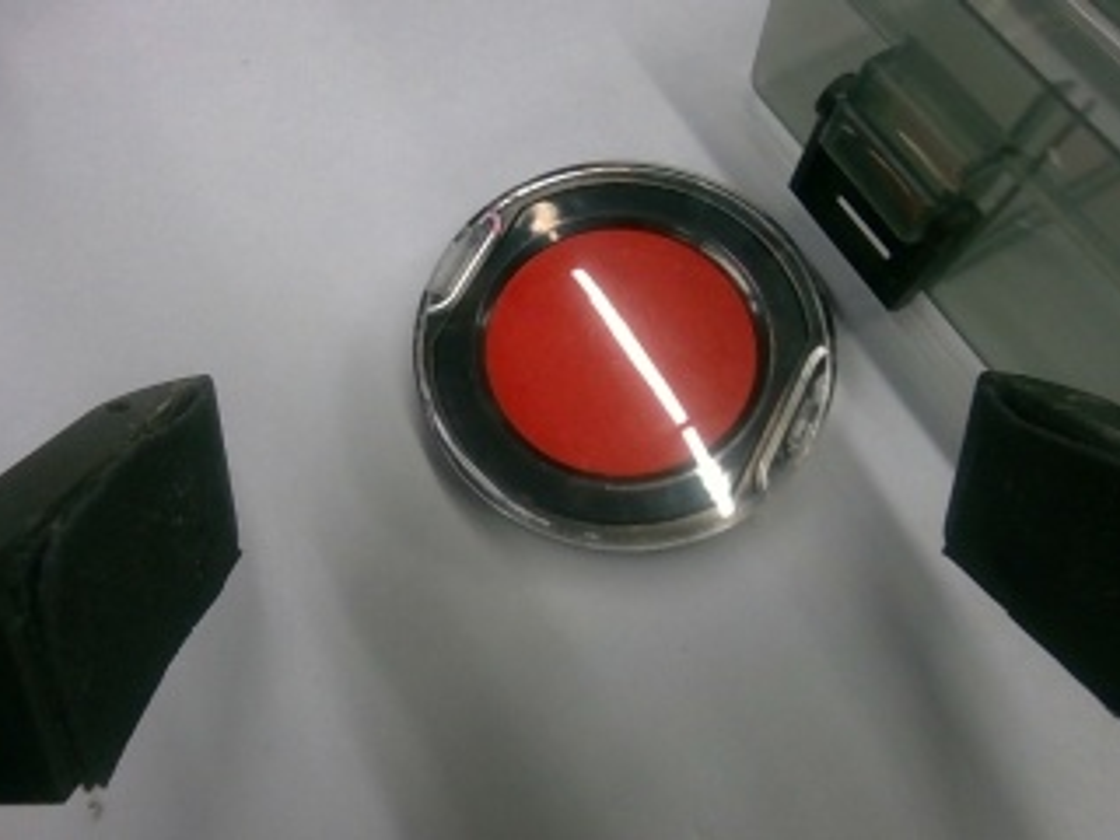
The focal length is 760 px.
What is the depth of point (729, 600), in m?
0.104
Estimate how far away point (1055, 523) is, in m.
0.074
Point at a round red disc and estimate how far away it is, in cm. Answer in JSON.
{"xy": [621, 334], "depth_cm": 11.1}
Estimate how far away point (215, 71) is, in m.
0.141
